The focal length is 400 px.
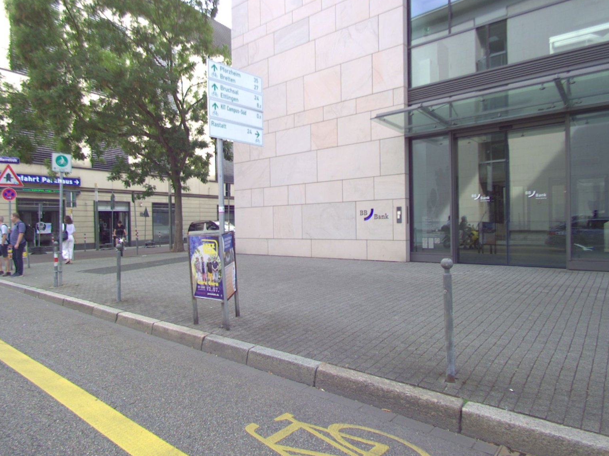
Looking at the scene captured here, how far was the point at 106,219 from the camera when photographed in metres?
29.3

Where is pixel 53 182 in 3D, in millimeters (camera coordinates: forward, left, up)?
(20468, 13580, 2369)

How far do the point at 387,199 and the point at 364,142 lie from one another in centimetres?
178

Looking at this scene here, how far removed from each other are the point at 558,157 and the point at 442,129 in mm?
18043

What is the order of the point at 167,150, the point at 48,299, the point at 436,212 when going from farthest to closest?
the point at 436,212, the point at 167,150, the point at 48,299

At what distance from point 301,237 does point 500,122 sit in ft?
21.0

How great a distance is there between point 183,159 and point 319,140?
9582mm

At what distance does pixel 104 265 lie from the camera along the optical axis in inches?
503

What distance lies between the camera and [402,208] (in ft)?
36.1

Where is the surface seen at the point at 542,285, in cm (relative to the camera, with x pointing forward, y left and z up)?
(741, -419, -98)

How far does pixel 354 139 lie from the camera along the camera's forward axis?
38.8ft

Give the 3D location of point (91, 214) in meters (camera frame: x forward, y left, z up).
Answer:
(27.32, 15.24, 0.94)

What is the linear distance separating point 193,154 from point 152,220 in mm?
12832

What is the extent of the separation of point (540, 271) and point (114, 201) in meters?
27.9

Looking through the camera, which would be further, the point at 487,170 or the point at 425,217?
the point at 487,170

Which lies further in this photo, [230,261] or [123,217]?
[123,217]

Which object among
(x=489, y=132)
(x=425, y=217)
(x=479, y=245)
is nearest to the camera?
(x=489, y=132)

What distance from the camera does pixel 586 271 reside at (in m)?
8.55

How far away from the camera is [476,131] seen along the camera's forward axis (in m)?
10.3

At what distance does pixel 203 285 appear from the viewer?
8.25m

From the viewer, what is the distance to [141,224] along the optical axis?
30.9 m

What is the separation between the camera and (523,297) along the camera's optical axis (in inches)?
254

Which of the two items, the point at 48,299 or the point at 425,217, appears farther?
the point at 425,217
